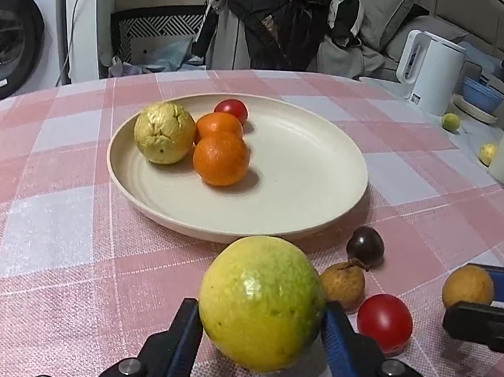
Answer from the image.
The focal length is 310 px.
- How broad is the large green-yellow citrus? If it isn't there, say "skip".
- I'd say 0.046 m.
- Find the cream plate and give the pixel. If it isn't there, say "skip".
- (311, 193)
